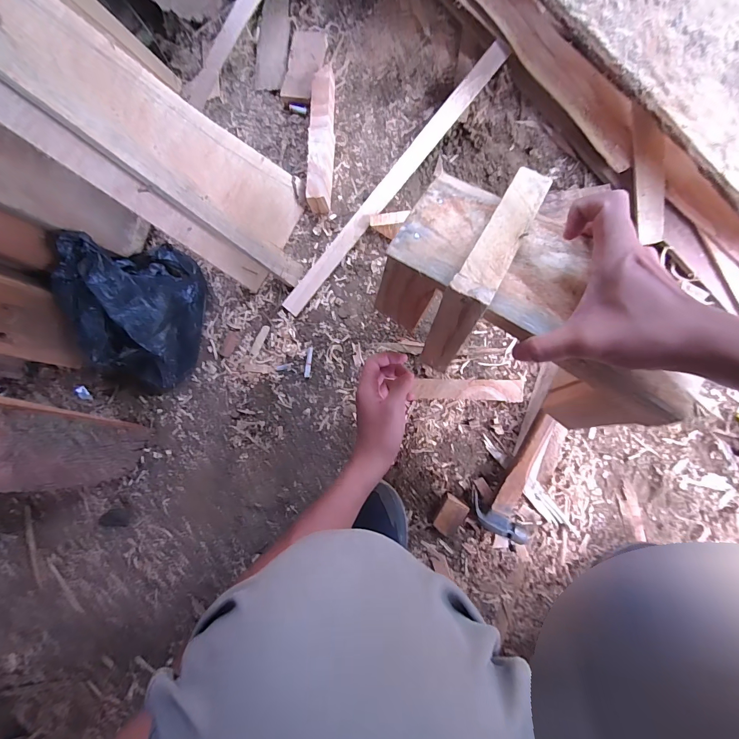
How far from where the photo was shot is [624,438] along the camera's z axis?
0.521m

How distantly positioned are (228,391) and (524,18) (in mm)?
678

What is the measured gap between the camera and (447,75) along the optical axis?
544 millimetres

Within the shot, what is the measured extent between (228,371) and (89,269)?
220mm

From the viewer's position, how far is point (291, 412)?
57.5cm

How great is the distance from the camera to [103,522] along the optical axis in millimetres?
615

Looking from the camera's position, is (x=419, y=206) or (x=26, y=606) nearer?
(x=419, y=206)

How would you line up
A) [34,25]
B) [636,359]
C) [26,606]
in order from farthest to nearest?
[26,606] → [34,25] → [636,359]

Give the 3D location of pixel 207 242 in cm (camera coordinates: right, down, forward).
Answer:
(-21.7, -17.0, 48.4)

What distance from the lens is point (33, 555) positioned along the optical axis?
0.634m

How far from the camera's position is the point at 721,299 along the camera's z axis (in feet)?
1.636

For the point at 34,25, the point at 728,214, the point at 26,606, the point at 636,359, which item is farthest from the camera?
the point at 26,606

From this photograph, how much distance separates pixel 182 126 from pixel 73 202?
0.203 meters

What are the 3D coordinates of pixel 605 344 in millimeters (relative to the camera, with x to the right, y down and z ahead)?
(167, -18, 256)

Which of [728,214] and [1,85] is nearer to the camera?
[1,85]

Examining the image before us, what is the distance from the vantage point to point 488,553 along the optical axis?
0.524 meters

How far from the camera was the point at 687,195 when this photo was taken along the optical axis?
19.53 inches

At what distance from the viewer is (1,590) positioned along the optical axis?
2.131 feet

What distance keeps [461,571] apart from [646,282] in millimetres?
459

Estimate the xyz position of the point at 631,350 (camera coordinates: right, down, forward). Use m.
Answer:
(0.183, -0.013, 0.252)

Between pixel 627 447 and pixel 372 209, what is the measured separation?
1.668ft

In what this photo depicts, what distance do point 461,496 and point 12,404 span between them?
578 mm

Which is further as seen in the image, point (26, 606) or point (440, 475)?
point (26, 606)
